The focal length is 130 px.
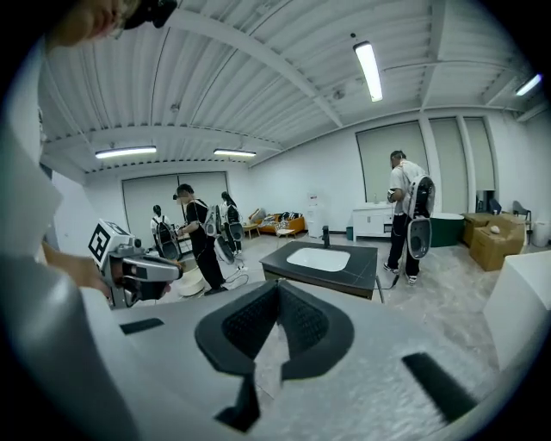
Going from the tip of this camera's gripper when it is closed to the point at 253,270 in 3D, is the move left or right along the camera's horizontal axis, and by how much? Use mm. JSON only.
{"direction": "left", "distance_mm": 445}

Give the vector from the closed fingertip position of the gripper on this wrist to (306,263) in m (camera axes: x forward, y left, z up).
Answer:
(0.778, -0.211, -0.273)

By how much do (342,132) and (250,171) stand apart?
12.455ft

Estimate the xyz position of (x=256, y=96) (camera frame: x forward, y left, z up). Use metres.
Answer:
(1.595, 0.343, 1.893)

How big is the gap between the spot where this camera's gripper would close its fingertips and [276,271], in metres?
0.892

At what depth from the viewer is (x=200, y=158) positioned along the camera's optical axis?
3.754 meters

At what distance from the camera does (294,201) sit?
411.9cm

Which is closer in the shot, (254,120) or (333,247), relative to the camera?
(333,247)

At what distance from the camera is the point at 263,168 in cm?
470.8

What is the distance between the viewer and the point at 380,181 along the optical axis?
8.003 feet

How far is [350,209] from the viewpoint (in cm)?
302.2

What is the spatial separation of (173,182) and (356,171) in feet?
17.386

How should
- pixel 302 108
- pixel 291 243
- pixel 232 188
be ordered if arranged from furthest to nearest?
pixel 232 188, pixel 302 108, pixel 291 243

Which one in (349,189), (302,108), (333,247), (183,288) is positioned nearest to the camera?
(333,247)

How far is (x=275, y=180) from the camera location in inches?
175.16

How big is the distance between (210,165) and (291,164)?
9.328ft

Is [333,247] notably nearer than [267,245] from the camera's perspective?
Yes

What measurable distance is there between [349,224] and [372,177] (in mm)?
1259

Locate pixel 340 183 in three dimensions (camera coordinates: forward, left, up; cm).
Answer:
(306.4, -157.4, 83.7)

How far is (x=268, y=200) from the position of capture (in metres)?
4.868

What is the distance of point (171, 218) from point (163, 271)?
4577 mm

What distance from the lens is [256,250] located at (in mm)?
3262

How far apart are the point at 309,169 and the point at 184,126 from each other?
10.392 feet

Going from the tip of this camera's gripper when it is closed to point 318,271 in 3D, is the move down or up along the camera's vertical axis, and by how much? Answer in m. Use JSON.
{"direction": "down", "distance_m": 0.277}

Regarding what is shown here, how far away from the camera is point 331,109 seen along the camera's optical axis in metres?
1.978

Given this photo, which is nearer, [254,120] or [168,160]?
[254,120]

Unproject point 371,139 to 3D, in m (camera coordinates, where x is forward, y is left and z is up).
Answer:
(2.343, -2.123, 1.754)
